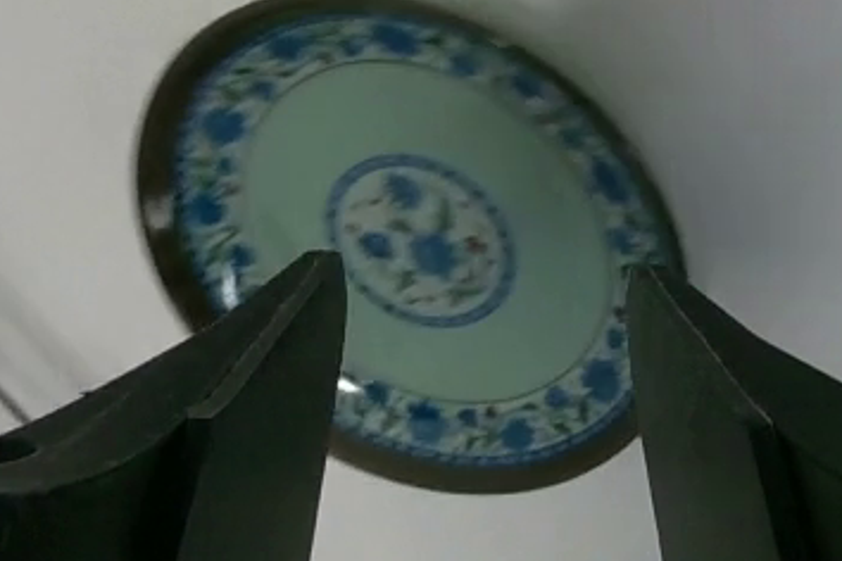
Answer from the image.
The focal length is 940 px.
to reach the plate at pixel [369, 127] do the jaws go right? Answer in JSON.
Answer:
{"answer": false}
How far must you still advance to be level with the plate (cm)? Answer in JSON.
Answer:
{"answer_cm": 7.4}
